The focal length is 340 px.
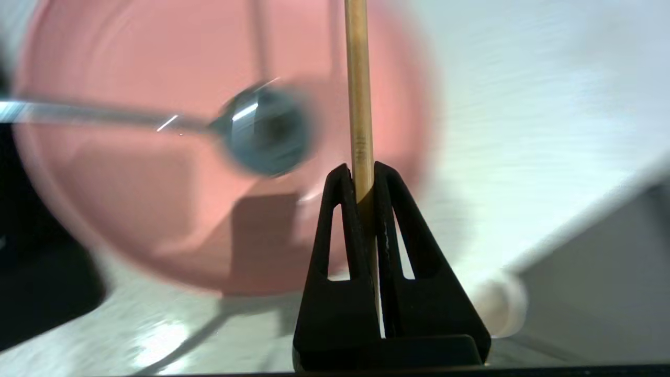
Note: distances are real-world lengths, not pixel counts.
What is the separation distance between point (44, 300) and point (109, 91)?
0.333 ft

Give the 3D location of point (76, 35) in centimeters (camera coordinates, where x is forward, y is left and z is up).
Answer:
(15.2, 11.7, 7.1)

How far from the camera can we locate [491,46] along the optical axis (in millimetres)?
233

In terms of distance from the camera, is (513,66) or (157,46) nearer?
(157,46)

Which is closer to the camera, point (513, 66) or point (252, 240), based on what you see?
point (252, 240)

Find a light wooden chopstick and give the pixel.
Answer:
(357, 79)

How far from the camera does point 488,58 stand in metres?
0.230

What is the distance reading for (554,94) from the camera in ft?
0.789

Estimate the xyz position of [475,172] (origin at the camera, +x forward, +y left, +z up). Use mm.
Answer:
(218, -89, 14)

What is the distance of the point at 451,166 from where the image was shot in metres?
0.214

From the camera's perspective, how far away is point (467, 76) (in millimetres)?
224

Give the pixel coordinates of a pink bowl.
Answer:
(157, 209)

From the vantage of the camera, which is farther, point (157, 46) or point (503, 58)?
point (503, 58)

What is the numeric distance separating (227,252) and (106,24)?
0.123 metres

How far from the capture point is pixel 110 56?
0.163m

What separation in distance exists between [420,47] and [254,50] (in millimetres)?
105

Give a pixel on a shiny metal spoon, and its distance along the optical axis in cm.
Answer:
[261,128], 18.5 cm

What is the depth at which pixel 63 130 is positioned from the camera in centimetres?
15.5

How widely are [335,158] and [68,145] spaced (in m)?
0.129

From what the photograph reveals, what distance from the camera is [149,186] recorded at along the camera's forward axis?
0.166 m
